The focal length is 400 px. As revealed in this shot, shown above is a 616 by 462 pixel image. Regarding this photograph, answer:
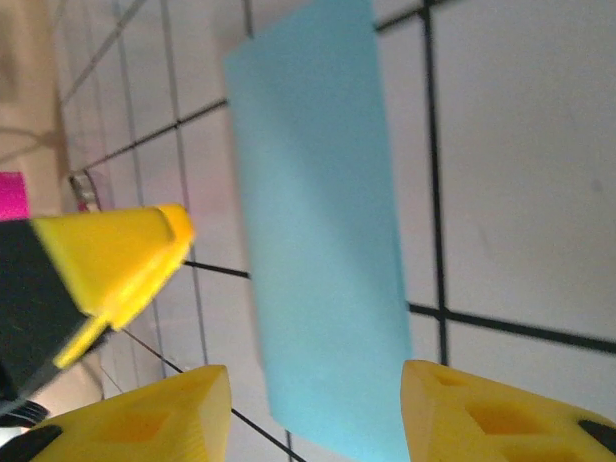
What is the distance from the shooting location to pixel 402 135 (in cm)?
13.8

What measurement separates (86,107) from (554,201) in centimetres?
50.6

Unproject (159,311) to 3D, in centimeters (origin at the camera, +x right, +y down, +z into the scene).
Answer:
(-13.7, 7.5, 36.2)

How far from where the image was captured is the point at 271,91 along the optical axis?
19.1 cm

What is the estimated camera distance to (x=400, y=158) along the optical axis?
14.0 centimetres

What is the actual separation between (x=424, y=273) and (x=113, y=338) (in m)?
0.505

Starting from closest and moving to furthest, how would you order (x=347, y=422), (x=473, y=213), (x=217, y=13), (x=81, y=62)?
1. (x=473, y=213)
2. (x=347, y=422)
3. (x=217, y=13)
4. (x=81, y=62)

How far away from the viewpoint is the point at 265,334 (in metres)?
0.224

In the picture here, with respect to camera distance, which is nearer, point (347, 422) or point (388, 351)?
point (388, 351)

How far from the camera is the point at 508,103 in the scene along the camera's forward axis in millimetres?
110

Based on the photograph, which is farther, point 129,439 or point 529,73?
point 529,73

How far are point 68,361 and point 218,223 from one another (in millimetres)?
126

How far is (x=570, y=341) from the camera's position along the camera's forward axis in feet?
0.347

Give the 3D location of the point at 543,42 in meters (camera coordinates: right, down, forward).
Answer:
(0.061, -0.049, 0.102)

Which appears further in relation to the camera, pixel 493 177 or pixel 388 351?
pixel 388 351

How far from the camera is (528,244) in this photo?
0.111 meters

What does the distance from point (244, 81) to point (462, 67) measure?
122 millimetres

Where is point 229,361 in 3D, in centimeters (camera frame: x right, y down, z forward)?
(-5.3, 8.8, 26.5)

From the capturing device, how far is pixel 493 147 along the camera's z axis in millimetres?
115

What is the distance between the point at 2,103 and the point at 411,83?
68.9 centimetres

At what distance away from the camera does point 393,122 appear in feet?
0.460

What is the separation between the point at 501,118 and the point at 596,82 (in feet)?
0.075

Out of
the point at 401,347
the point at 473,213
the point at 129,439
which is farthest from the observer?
the point at 401,347
